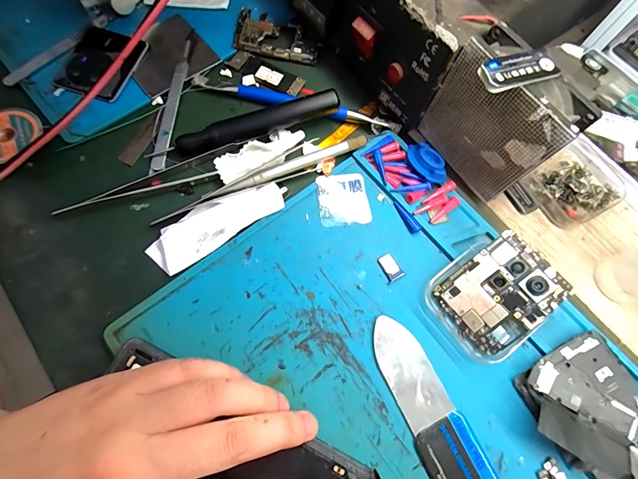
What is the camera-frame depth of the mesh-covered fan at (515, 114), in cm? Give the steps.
Opposite edges: (444, 160), (556, 61)
Actual size across the view ~ 9.9 cm
Size in the image = sqrt((556 - 444)**2 + (160 - 61)**2) = 149 px
Focal length ~ 330 px
Distance = focal length * actual size / size in the image = 330 * 9.9 / 149 = 21.9 cm
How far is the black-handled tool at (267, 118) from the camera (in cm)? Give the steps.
Opposite edges: (175, 148), (338, 99)
Actual size across the view ~ 12.7 cm
Size in the image = sqrt((338 - 175)**2 + (148 - 99)**2) = 170 px
Distance = focal length * actual size / size in the image = 330 * 12.7 / 170 = 24.7 cm
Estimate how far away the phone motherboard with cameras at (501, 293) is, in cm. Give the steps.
Opposite edges: (457, 330), (539, 254)
Actual size across the view ~ 7.1 cm
Size in the image = sqrt((539 - 457)**2 + (330 - 254)**2) = 112 px
Distance = focal length * actual size / size in the image = 330 * 7.1 / 112 = 20.9 cm
